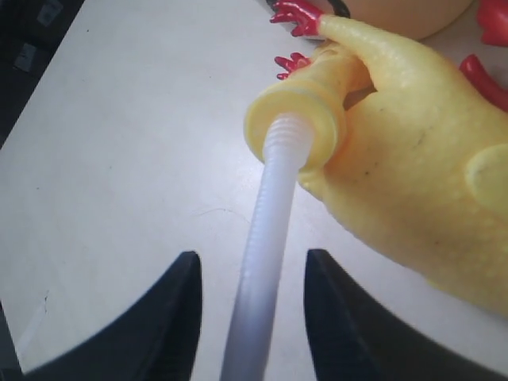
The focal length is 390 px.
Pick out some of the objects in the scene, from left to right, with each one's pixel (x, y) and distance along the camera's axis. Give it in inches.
- white plastic tube: [288, 141]; 5.4 in
- yellow cylindrical object: [316, 92]; 5.7 in
- yellow rubber chicken: [407, 155]; 6.0 in

